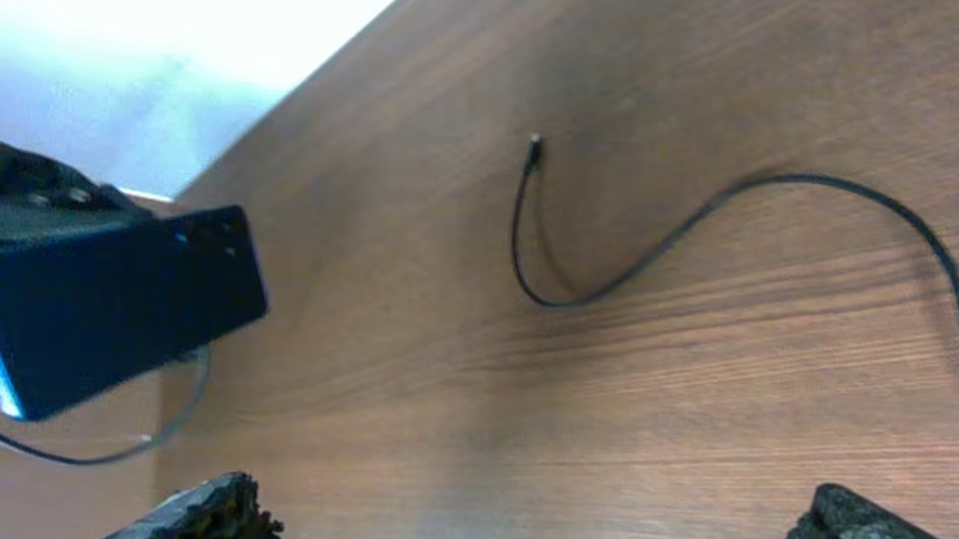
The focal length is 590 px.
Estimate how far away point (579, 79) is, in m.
0.45
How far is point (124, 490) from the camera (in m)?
0.90
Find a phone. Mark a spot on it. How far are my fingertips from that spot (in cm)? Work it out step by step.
Where the fingertips would meet: pixel (535, 508), depth ≈ 9.5 cm
Phone: pixel (91, 305), depth ≈ 28.4 cm
Forward = object depth - fingertip depth = 28.4 - 9.5 = 18.9 cm
Right of the fingertips ≈ -21.6 cm
Down from the fingertips ≈ -2.8 cm
Total distance = √(forward² + right² + down²) = √(18.9² + (-21.6)² + (-2.8)²) = 28.8 cm
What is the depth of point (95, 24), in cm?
63.5
